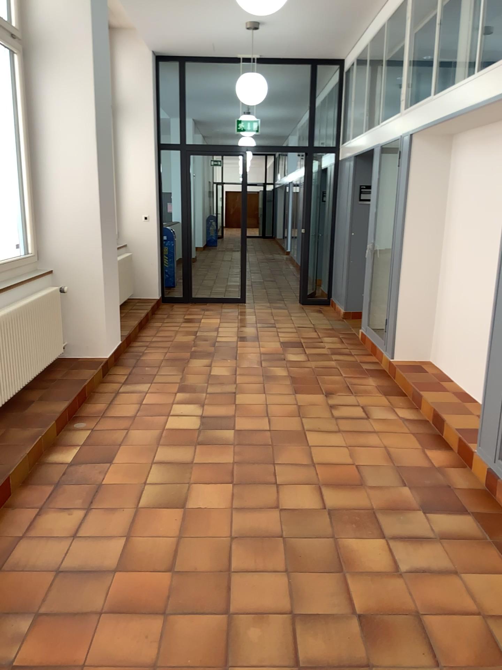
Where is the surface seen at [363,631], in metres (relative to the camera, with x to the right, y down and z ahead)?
(0.43, 1.14, 2.09)

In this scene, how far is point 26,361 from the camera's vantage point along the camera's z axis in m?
4.06

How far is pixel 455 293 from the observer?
4738mm

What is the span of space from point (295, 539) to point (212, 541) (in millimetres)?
399

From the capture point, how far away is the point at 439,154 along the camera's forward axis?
4715 millimetres

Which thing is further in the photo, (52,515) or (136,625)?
(52,515)

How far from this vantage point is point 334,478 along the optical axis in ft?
10.6

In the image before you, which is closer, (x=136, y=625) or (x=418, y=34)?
(x=136, y=625)

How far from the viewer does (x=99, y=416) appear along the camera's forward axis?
4055 mm

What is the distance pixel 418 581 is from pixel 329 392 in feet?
7.66

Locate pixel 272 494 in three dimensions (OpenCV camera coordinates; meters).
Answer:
(0.12, 0.92, 3.04)

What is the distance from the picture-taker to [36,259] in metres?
4.85

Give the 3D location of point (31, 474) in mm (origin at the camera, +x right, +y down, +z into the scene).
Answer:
(-1257, 839, 3186)

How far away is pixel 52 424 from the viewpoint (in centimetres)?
373

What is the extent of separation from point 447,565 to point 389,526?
351 mm

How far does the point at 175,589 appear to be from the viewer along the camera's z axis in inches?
90.2

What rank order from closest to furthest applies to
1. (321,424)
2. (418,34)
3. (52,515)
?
1. (52,515)
2. (321,424)
3. (418,34)

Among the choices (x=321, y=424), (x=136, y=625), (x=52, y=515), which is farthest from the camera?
(x=321, y=424)

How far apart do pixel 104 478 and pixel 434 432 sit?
2.23 m

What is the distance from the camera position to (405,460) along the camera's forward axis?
11.4 ft

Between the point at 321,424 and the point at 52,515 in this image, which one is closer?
the point at 52,515

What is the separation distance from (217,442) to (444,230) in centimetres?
277

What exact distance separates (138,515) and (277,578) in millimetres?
823
